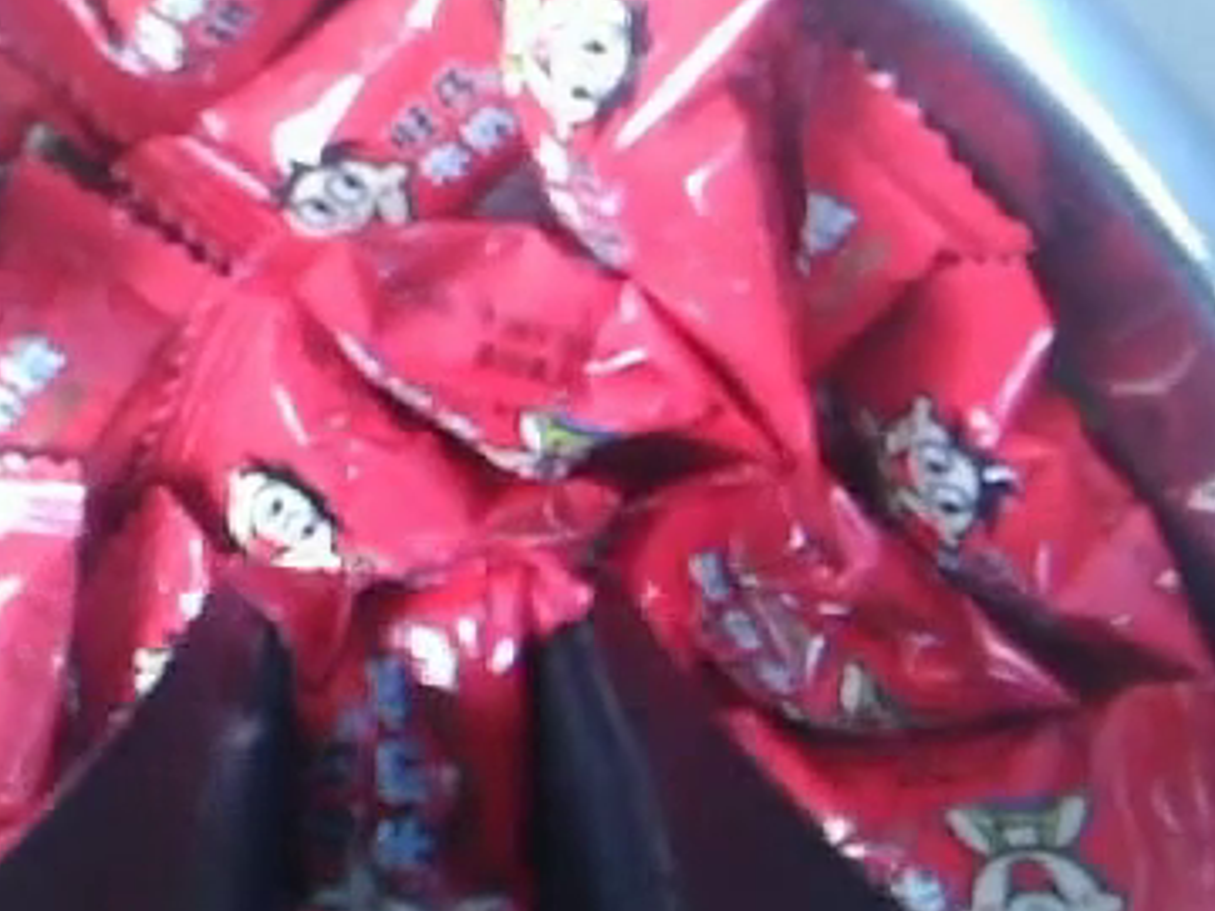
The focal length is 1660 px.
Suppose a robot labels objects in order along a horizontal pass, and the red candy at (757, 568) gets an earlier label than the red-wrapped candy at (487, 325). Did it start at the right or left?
right
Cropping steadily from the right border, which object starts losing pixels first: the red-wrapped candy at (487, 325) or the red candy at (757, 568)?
the red candy
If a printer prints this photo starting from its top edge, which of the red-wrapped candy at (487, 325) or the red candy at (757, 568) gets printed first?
the red-wrapped candy
